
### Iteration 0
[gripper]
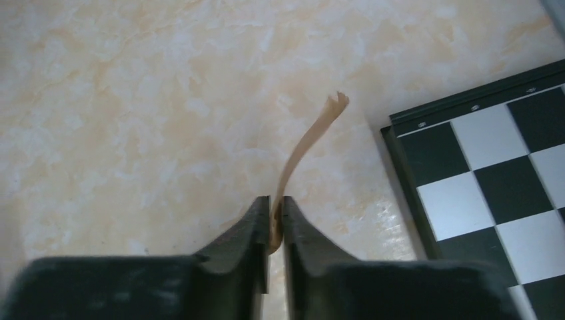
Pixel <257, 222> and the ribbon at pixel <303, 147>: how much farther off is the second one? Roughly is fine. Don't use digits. twelve centimetres

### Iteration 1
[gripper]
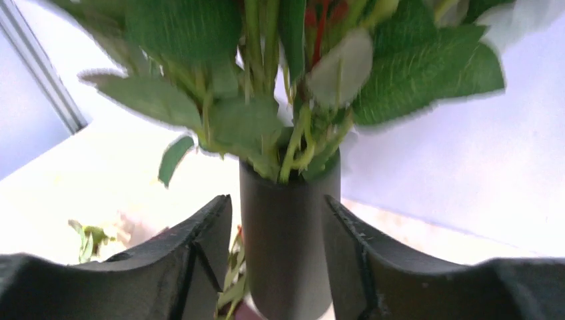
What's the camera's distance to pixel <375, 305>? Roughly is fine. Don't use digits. seven centimetres

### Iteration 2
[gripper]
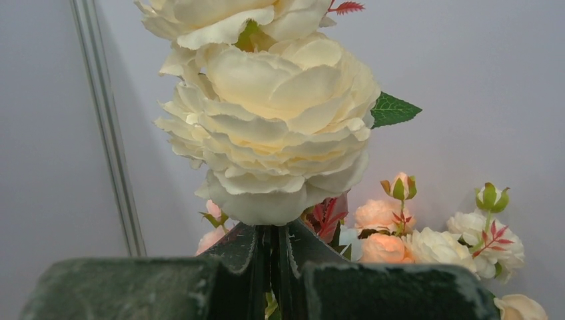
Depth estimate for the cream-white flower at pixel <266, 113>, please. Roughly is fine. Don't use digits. eight centimetres
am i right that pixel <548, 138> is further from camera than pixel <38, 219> nope
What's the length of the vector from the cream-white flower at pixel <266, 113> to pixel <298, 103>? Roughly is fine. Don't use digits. one centimetre
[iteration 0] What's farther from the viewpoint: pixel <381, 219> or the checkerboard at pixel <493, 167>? pixel <381, 219>
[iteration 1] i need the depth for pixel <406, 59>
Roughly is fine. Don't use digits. nine centimetres
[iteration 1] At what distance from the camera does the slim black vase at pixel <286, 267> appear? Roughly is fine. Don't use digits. twenty-five centimetres
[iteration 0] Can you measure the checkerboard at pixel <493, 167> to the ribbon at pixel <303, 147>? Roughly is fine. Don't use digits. thirteen centimetres
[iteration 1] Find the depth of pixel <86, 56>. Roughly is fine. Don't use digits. fifty centimetres
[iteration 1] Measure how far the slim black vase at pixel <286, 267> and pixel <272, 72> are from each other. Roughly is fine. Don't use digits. eighteen centimetres
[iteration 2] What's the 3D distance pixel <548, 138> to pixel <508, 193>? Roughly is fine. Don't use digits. six centimetres
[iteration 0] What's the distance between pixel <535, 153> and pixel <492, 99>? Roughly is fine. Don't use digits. four centimetres
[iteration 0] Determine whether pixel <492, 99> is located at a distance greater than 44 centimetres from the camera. nope
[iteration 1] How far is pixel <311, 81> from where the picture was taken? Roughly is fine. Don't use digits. ten centimetres
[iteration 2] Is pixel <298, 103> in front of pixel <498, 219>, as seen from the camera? yep
